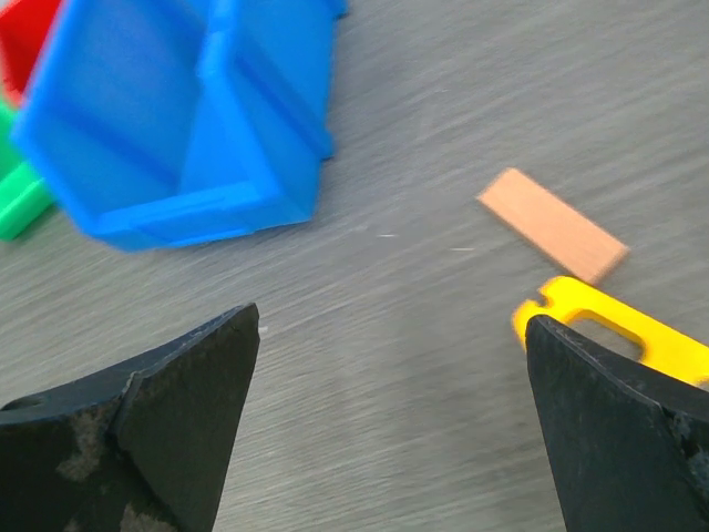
### Someone directly in front of the camera, looking back at it, wants to face the small tan block at (547, 222). Should they turn right or left?
Left.

### Should an alarm that triggers when the small tan block at (547, 222) is right of the gripper in the camera view stay silent?
No.

